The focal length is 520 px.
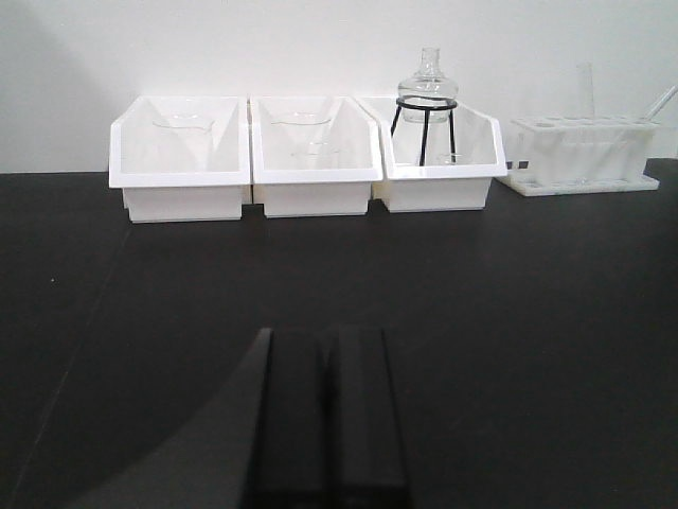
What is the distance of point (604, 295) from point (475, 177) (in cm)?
21.4

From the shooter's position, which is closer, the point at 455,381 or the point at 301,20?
the point at 455,381

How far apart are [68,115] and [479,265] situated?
60.7 centimetres

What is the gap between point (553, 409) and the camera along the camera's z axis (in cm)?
35.9

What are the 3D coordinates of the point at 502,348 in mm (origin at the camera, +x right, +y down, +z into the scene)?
(142, 95, 421)

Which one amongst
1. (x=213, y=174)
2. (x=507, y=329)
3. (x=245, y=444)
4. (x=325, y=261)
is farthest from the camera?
(x=213, y=174)

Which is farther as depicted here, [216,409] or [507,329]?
[507,329]

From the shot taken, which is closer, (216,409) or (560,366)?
(216,409)

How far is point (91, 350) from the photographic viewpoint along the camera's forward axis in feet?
1.327

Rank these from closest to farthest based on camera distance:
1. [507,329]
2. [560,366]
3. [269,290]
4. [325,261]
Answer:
[560,366] < [507,329] < [269,290] < [325,261]

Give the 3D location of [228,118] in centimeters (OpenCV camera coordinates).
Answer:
(-14.1, -16.2, 75.9)

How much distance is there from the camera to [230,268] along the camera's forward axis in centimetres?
53.0

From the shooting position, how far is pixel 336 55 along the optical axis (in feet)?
2.577

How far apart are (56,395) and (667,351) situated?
463 mm

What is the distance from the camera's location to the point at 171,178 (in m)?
0.595

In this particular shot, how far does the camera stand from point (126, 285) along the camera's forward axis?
1.624 feet

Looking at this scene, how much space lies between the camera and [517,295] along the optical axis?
0.499 meters

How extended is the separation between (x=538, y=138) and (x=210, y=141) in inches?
18.62

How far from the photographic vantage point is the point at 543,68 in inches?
33.83

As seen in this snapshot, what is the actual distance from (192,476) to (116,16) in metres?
0.769

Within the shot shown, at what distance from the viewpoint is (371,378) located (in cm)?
9.2

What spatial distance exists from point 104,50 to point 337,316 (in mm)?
529

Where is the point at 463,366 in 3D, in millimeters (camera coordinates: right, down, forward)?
(105, 104, 399)
